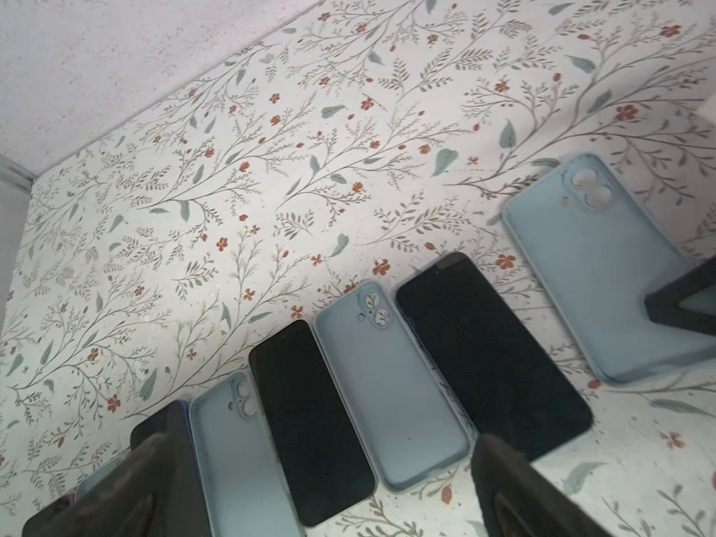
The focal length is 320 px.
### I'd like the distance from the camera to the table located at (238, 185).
40.1 cm or so.

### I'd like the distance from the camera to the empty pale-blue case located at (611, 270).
26.4 cm or so.

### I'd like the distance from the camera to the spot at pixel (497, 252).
29.1 cm or so.

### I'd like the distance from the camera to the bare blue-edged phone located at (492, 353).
26.0 cm or so.

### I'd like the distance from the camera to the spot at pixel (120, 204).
45.4 cm or so.

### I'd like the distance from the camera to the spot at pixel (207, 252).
37.5 cm or so.

